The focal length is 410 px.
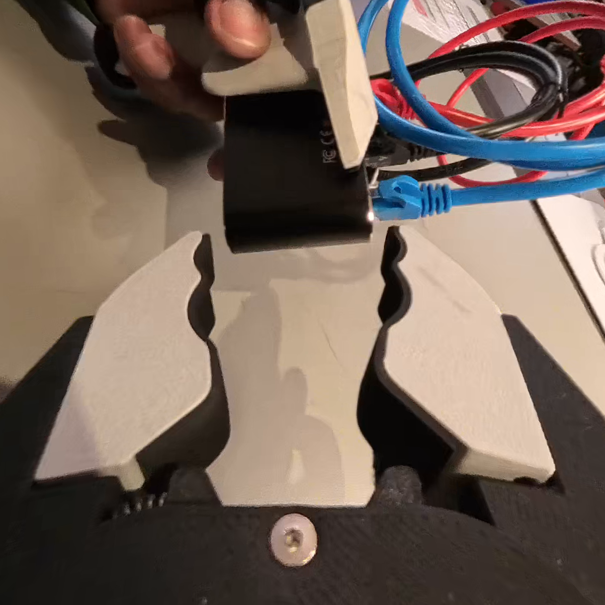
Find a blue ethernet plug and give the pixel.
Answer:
[399, 197]

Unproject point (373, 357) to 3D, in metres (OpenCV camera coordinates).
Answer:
(0.014, 0.010, 0.083)

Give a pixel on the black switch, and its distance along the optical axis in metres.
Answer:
[279,179], 0.128 metres

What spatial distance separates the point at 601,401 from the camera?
1.033 feet

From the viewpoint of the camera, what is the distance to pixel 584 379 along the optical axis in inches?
12.42

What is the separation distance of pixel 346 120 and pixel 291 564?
11.0 centimetres

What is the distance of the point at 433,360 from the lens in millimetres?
81

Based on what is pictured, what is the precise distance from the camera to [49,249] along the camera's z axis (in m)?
0.17

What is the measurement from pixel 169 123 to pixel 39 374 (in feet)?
0.62

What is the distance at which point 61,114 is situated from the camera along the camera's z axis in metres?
0.19

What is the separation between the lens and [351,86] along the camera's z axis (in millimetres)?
119

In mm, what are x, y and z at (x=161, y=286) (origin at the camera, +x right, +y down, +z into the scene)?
(-35, -5, 100)

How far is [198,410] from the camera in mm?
73

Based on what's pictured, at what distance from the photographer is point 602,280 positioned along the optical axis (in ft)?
1.30
